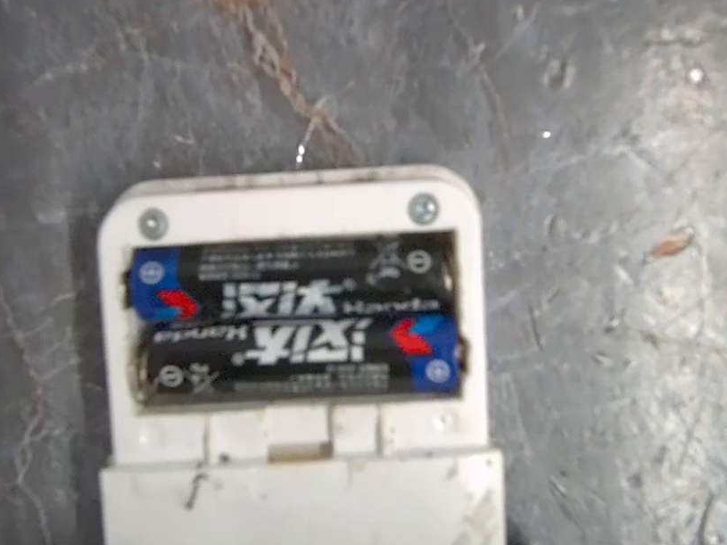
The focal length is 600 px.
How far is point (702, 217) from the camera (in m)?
0.094
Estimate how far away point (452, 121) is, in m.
0.093
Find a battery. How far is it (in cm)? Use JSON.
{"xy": [391, 273], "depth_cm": 8.3}
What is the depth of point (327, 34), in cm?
9.2
